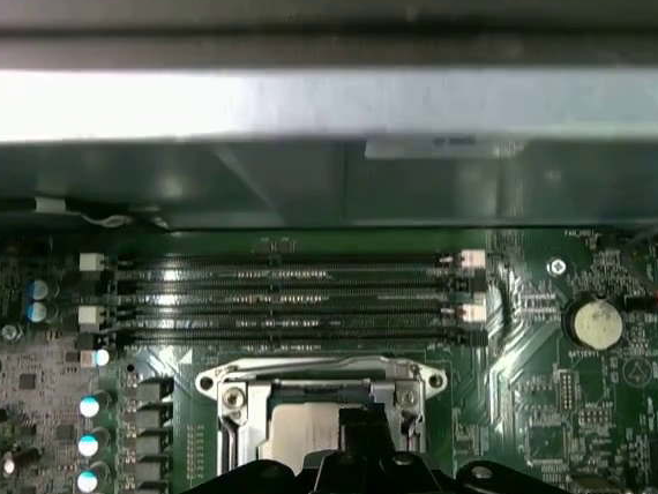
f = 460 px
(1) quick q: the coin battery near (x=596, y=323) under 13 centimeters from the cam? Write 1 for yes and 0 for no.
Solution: 0
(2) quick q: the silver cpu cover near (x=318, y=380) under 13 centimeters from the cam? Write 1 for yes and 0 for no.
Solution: 0
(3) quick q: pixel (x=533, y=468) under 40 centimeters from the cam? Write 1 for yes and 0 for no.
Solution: 1
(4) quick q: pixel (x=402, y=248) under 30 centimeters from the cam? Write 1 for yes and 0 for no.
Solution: 1
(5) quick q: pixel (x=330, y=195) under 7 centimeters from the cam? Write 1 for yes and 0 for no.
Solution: 0
